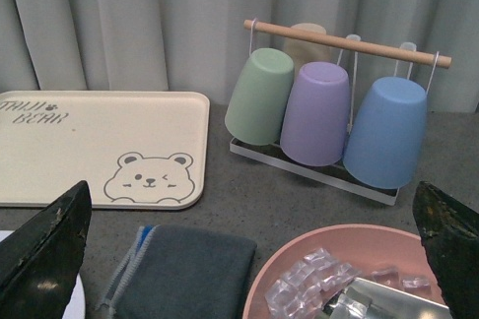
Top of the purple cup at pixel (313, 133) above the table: 16.4 cm.
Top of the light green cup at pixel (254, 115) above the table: 16.4 cm.
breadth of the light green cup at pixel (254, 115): 6.7 cm.
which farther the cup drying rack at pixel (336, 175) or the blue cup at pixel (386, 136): The cup drying rack.
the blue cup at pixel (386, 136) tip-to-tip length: 12.1 cm.
